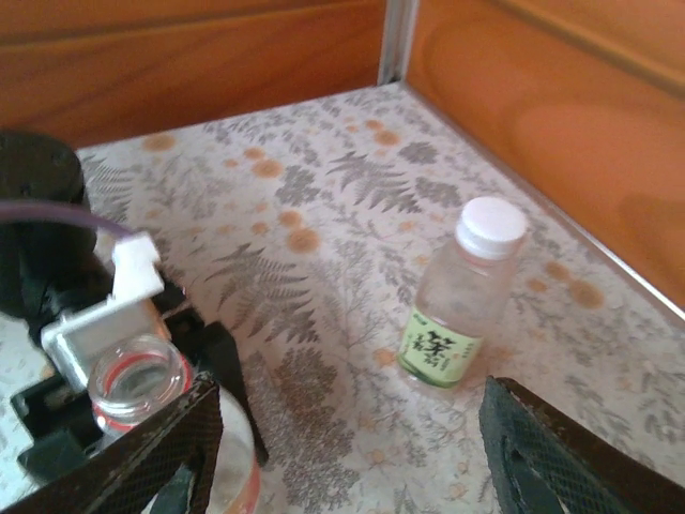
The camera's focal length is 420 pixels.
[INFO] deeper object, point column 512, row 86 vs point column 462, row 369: point column 512, row 86
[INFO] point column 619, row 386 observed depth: 15.7 inches
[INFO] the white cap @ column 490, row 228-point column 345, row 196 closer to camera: the white cap @ column 490, row 228
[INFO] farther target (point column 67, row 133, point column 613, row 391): point column 67, row 133
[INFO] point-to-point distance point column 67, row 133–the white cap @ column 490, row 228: 26.4 inches
